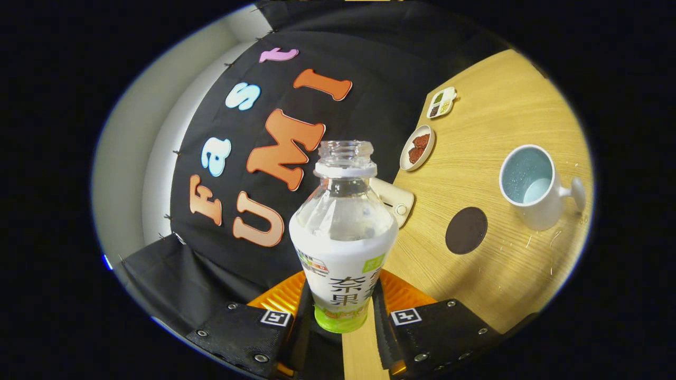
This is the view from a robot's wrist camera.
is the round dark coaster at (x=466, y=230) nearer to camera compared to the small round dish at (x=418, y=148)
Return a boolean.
true

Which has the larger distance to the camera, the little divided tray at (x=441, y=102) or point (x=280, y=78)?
I'd go with point (x=280, y=78).

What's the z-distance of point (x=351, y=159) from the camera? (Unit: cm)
It's about 7.9 centimetres away.

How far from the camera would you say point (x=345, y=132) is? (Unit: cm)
I'd say 68.0 centimetres.

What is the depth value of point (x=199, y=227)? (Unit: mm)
It's 748 millimetres away.

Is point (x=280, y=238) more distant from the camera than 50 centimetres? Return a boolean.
true

